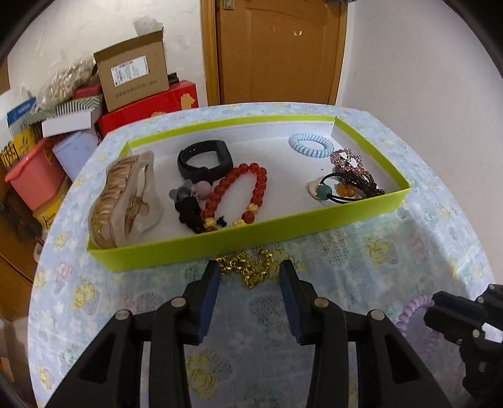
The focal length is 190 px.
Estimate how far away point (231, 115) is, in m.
0.293
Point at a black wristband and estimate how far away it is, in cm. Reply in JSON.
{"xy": [196, 174], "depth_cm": 16.6}
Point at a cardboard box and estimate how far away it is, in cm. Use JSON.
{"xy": [138, 75], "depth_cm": 45.4}
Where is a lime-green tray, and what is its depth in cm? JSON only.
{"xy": [257, 234], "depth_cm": 12.3}
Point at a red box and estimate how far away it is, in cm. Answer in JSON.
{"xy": [180, 97], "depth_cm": 59.6}
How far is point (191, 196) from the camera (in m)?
0.153
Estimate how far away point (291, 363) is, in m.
0.087
